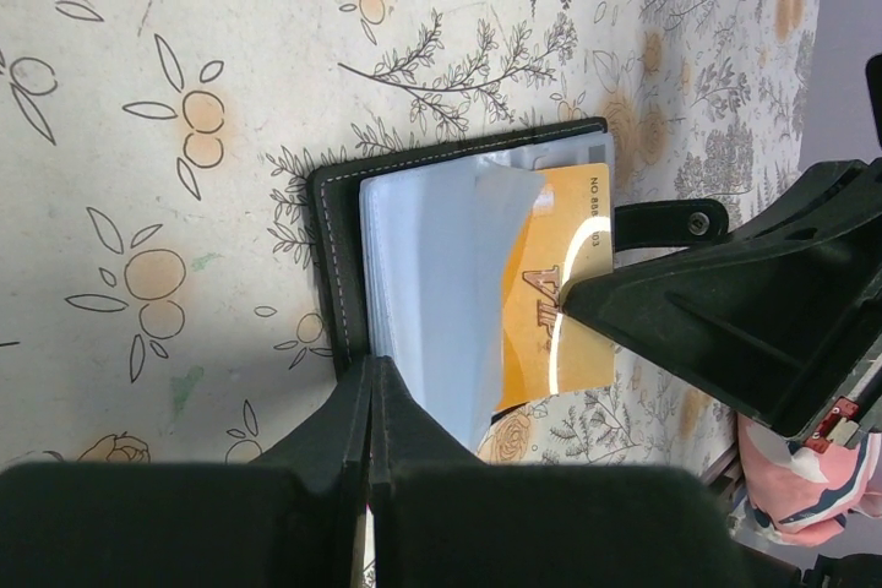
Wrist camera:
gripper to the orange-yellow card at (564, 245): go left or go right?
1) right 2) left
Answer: 1)
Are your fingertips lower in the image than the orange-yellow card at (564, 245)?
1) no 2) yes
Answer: 2)
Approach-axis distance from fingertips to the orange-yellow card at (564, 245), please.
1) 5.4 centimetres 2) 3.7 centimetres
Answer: 1)
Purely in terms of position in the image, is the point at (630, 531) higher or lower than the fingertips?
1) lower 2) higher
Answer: 1)
